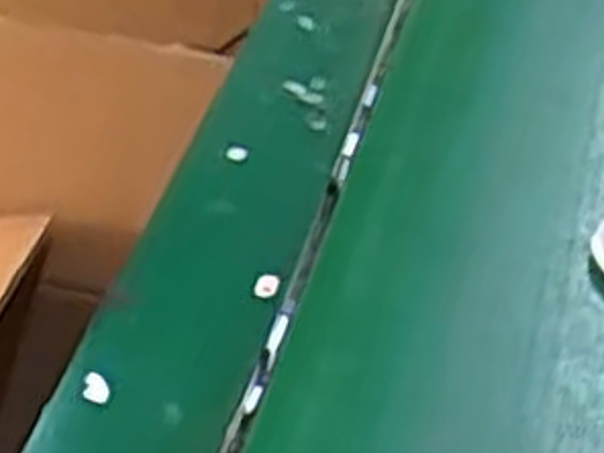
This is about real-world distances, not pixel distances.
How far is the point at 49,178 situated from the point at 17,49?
81 millimetres

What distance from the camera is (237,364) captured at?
1.269 ft

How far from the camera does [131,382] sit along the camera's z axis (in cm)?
37.9

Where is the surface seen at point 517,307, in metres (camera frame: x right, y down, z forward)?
(0.065, 0.024, 0.415)

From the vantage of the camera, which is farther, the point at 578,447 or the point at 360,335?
the point at 360,335

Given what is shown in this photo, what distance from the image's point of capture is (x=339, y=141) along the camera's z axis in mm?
468

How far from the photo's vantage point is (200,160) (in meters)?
0.46

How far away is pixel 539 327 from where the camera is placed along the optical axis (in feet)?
1.34

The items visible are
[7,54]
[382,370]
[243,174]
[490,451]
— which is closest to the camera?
[490,451]

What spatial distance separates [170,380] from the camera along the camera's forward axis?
379mm

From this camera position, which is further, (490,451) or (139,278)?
(139,278)

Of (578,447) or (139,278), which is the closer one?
(578,447)

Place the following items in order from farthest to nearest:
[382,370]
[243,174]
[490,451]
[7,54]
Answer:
1. [7,54]
2. [243,174]
3. [382,370]
4. [490,451]

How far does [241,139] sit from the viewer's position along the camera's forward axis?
47.2 centimetres

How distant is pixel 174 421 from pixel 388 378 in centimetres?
6.6

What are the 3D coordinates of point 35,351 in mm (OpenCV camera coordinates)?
(-177, 84, 928)

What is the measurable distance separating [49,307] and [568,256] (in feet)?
1.77

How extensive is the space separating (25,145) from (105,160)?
0.05 m

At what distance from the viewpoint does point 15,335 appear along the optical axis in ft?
3.05

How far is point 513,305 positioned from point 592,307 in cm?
2.4

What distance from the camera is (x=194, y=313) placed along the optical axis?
0.40 meters

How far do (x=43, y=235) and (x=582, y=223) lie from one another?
507 millimetres

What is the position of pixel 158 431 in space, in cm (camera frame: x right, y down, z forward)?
(-3.9, 5.5, 37.1)
